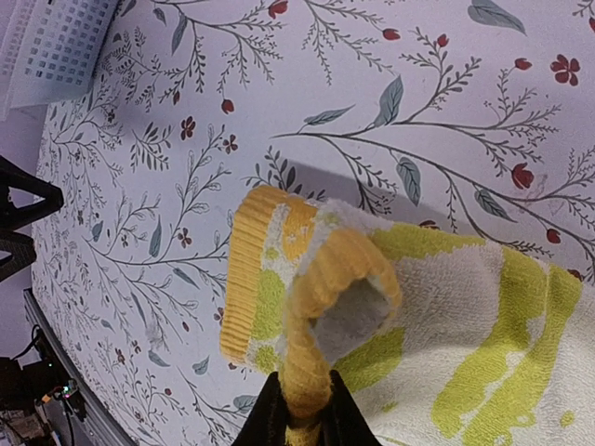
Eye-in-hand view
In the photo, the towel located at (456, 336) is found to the right of the gripper.
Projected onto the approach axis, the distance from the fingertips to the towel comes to 2.3 cm.
